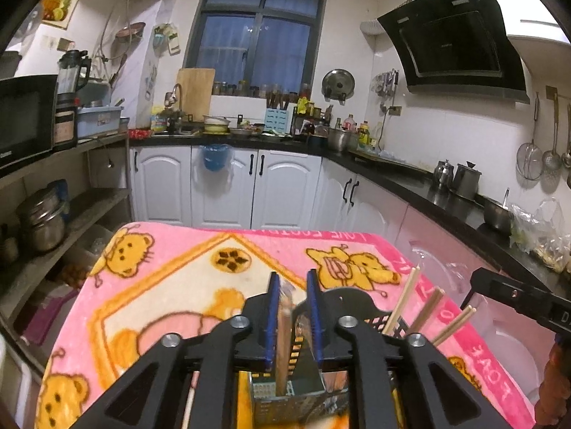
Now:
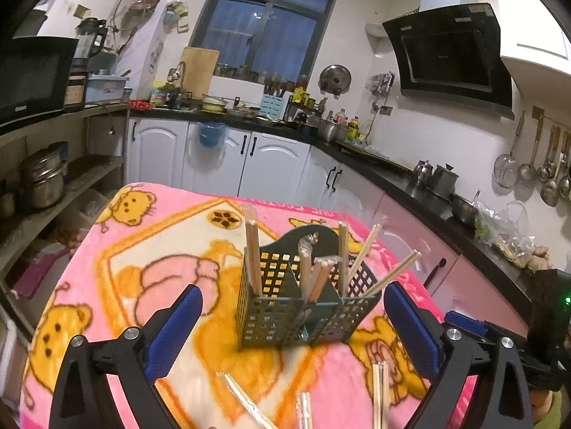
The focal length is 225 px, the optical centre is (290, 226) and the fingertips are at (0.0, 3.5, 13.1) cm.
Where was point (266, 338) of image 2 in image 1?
[284, 418]
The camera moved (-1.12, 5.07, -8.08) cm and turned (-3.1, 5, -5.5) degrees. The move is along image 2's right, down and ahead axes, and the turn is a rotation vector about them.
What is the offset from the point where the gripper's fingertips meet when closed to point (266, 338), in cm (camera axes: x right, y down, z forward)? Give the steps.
Match in image 1: (284, 418)
Lens distortion: too large to triangulate
Depth by eye: about 26.8 cm
Right of the camera: about -3.0 cm
Down from the camera: about 14.7 cm
Offset = (right, down, depth) - fingertips = (-3.0, 14.7, 26.8) - (0.0, 3.5, 13.1) = (-3.0, 11.2, 13.7) cm
Between the fingers? no
